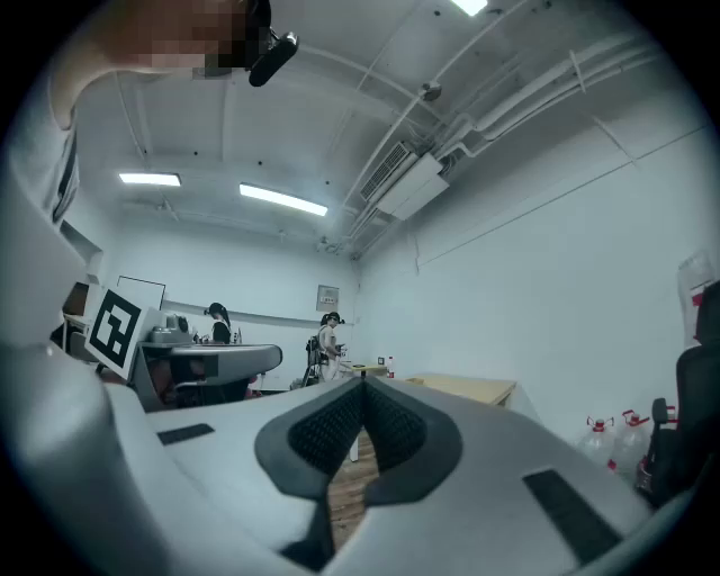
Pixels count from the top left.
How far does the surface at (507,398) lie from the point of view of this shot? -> 102.9 cm.
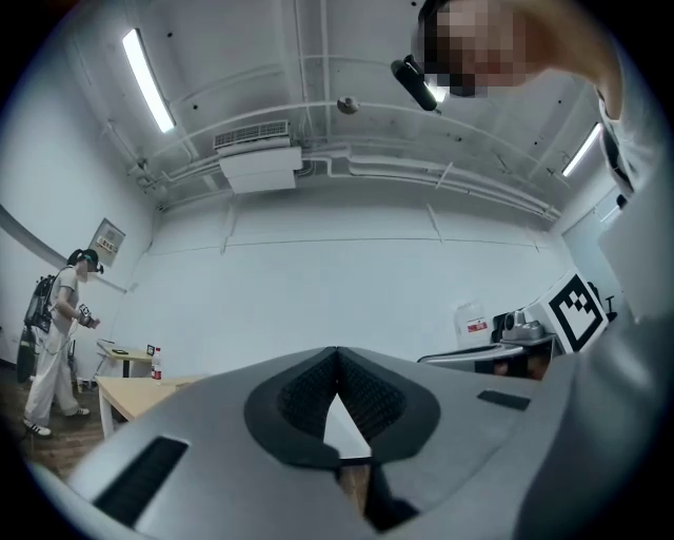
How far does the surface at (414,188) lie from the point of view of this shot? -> 225.9 cm.
